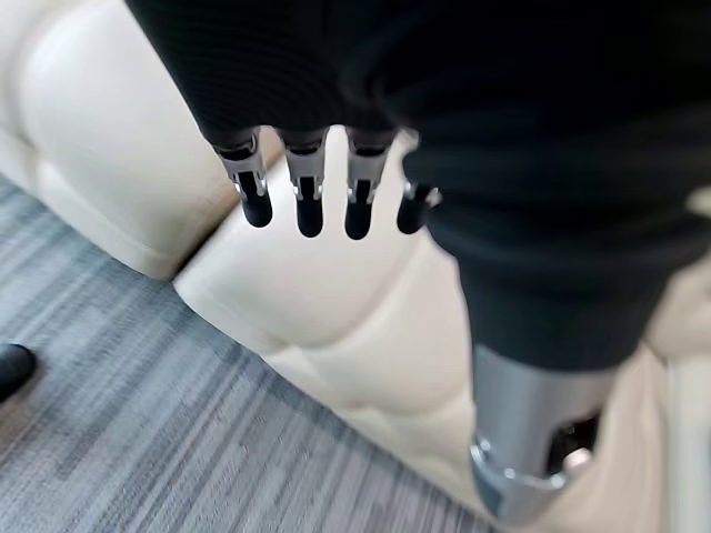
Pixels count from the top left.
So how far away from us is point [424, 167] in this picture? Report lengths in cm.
roughly 6.6 cm
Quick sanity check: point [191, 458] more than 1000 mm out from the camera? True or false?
false
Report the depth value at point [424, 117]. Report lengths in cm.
roughly 6.1 cm
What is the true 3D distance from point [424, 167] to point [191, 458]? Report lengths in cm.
roughly 74.5 cm
